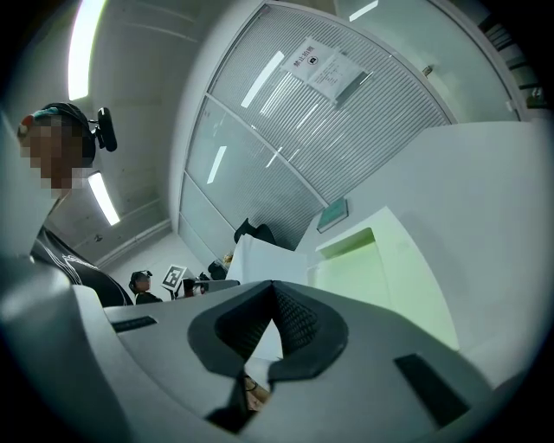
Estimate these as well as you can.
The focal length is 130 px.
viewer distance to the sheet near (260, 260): 338 millimetres
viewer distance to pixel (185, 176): 1757 millimetres
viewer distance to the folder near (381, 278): 204 millimetres
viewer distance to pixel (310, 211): 1101 millimetres
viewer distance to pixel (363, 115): 607 millimetres
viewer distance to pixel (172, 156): 1709 millimetres
